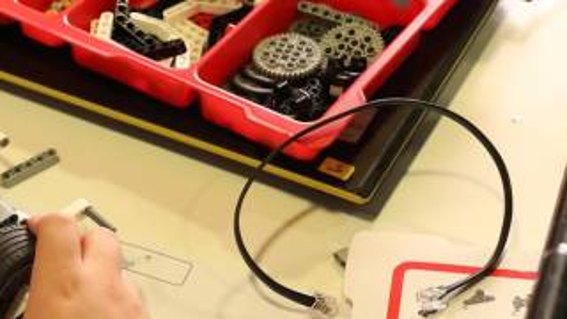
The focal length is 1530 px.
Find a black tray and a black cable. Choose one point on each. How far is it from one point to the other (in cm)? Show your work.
Black tray: at (188, 128), depth ~ 87.8 cm
Black cable: at (349, 112), depth ~ 82.2 cm
Offset across the image ~ 8.3 cm
Depth offset = 87.8 - 82.2 = 5.6 cm
Distance = sqrt(offset across the image**2 + depth offset**2) = sqrt(8.3**2 + 5.6**2) = 10.0 cm
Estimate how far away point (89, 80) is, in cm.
91.5
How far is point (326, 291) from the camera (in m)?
0.790
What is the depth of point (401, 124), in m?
0.850
